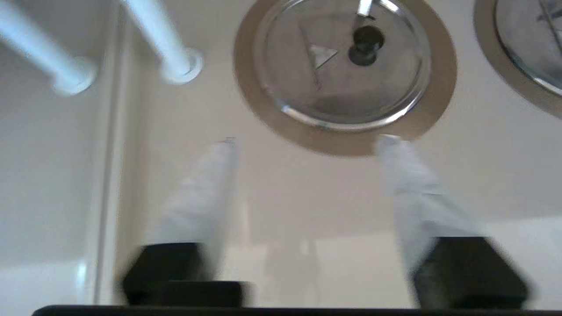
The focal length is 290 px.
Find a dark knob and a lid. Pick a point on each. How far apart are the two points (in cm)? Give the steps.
Dark knob: pixel (367, 34), depth ~ 39.2 cm
Lid: pixel (342, 62), depth ~ 39.8 cm
Gap across the image ~ 4.9 cm
Depth gap = 39.8 - 39.2 = 0.6 cm
Total distance = sqrt(gap across the image**2 + depth gap**2) = sqrt(4.9**2 + 0.6**2) = 4.9 cm
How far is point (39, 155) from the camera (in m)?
0.349
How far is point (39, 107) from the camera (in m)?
0.372
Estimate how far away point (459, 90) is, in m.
0.381
